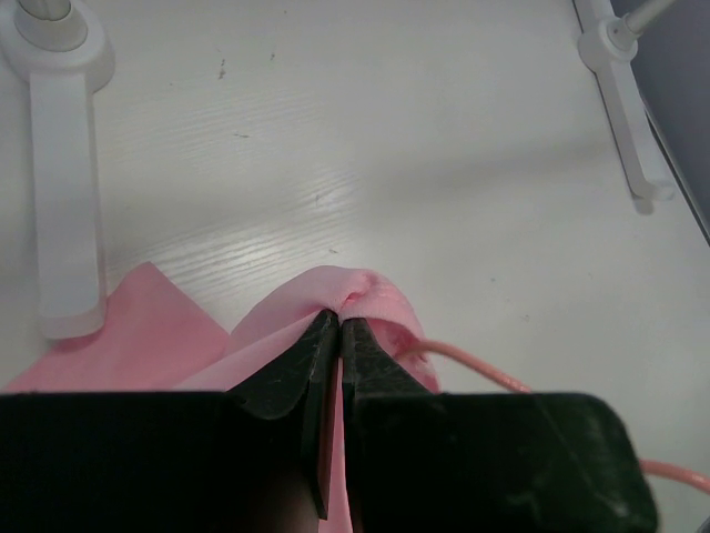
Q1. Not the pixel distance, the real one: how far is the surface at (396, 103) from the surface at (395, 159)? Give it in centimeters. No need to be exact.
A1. 5

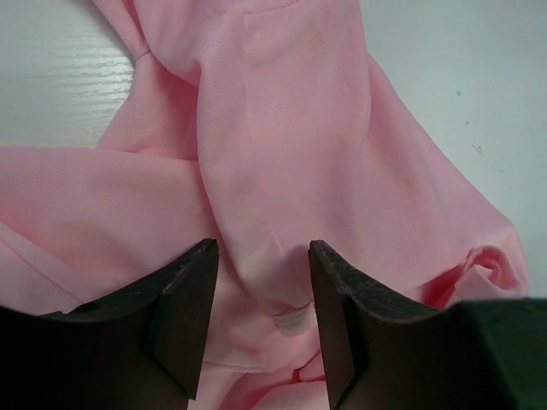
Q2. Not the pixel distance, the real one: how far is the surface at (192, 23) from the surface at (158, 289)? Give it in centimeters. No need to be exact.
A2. 9

